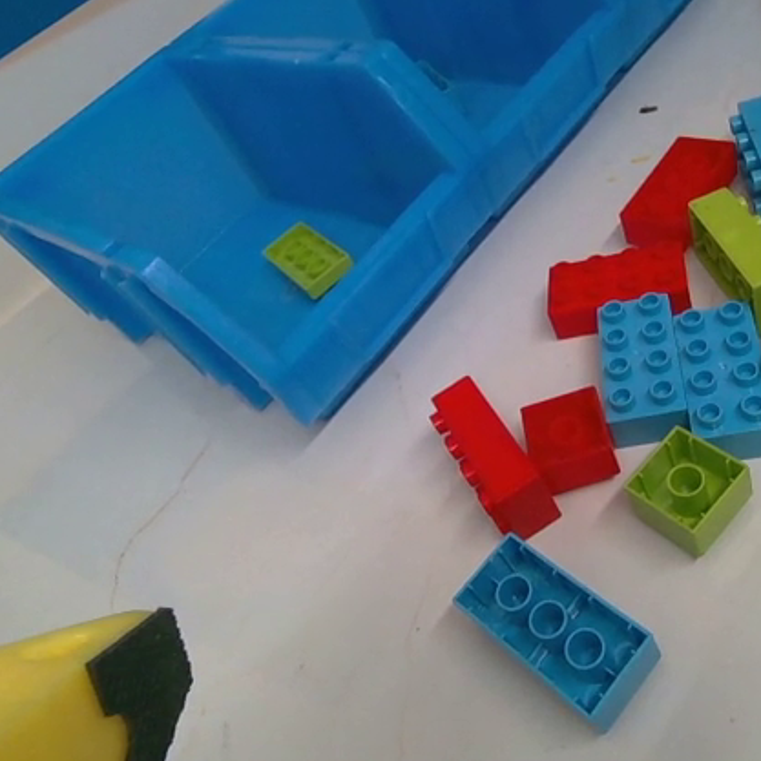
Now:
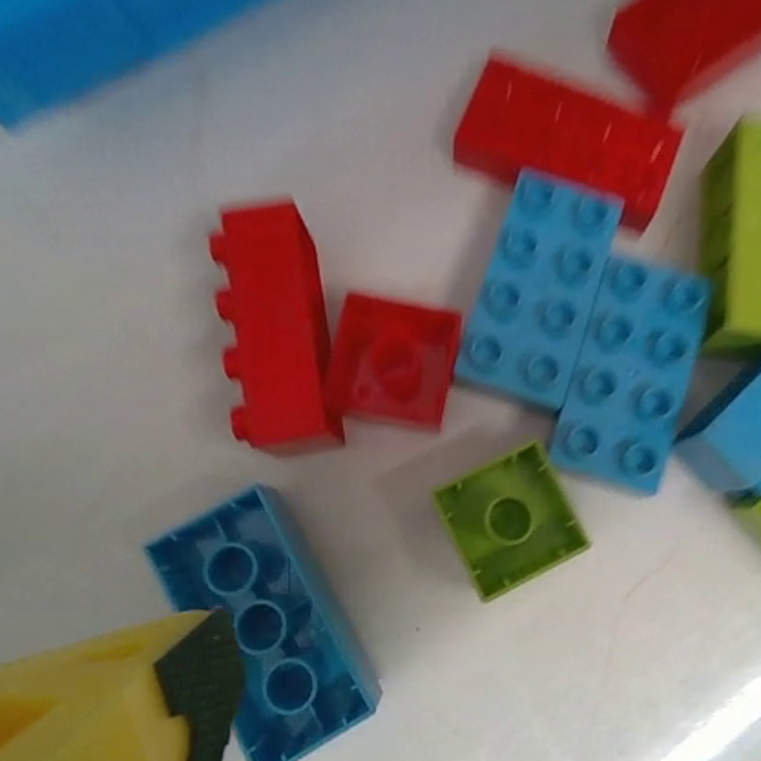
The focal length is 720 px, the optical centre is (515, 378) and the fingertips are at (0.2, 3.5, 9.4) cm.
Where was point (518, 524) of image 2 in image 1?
[692, 478]
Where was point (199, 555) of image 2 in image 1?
[491, 590]
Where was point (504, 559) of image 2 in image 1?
[694, 503]
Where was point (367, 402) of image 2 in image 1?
[560, 461]
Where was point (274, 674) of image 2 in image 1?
[571, 643]
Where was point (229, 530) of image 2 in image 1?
[504, 568]
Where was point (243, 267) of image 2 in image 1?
[454, 417]
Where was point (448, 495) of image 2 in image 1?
[636, 483]
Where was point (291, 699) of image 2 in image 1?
[589, 656]
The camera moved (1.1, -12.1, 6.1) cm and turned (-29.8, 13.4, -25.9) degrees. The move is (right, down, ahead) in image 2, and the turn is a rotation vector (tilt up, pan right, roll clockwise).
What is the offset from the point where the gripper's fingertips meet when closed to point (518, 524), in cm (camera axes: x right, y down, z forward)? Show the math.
Same point in image 1: (692, 478)
Lens distortion: small
Corrected for the turn = (692, 478) rotated by (29.8, -13.4, 25.9) degrees = (551, 135)
Shift in y = 135 − 524 = -389 px
Pixels from centre = 135 − 378 = -243 px
Depth = (focal length × move down − pixels from centre × move ahead) / shift = (720 × (-12.1) − (-243) × 6.1) / (-389) = (-8712 − (-1482.3)) / (-389) = -7229.7 / (-389) = 18.6 cm
Right of the camera = (x − centre x) × depth / focal length = (518 − 515) × 18.6 / 720 = 0.1 cm
Down from the camera = (y − centre y) × depth / focal length = (524 − 378) × 18.6 / 720 = 3.8 cm
Offset = (right, down, depth) − fingertips = (0.1, 3.8, 18.6) − (0.2, 3.5, 9.4) = (-0.1, 0.3, 9.2) cm
Is that point where the fingertips would close? no
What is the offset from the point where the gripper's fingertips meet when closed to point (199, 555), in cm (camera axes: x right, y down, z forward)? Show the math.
Same point in image 1: (491, 590)
Lens distortion: small
Corrected for the turn = (491, 590) rotated by (29.8, -13.4, 25.9) degrees = (313, 145)
Shift in y = 145 − 555 = -410 px
Pixels from centre = 145 − 378 = -233 px
Depth = (focal length × move down − pixels from centre × move ahead) / shift = (720 × (-12.1) − (-233) × 6.1) / (-410) = (-8712 − (-1421.3)) / (-410) = -7290.7 / (-410) = 17.8 cm
Right of the camera = (x − centre x) × depth / focal length = (199 − 515) × 17.8 / 720 = -7.8 cm
Down from the camera = (y − centre y) × depth / focal length = (555 − 378) × 17.8 / 720 = 4.4 cm
Offset = (right, down, depth) − fingertips = (-7.8, 4.4, 17.8) − (0.2, 3.5, 9.4) = (-8.0, 0.9, 8.4) cm
Is that point where the fingertips would close? no
